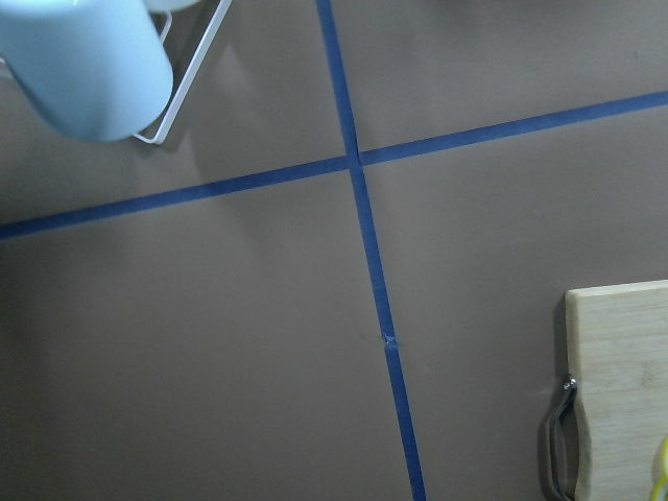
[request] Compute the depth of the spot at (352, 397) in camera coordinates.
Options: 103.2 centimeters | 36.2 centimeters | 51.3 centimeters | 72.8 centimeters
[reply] 36.2 centimeters
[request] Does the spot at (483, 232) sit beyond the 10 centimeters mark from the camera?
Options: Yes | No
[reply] Yes
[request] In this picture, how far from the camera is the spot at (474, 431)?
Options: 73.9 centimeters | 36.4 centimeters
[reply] 36.4 centimeters
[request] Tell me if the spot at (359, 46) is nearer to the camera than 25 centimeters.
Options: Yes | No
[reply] No
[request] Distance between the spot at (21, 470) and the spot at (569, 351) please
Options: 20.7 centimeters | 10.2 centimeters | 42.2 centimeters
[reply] 42.2 centimeters
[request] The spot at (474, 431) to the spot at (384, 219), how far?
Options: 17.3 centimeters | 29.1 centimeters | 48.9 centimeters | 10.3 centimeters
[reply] 17.3 centimeters
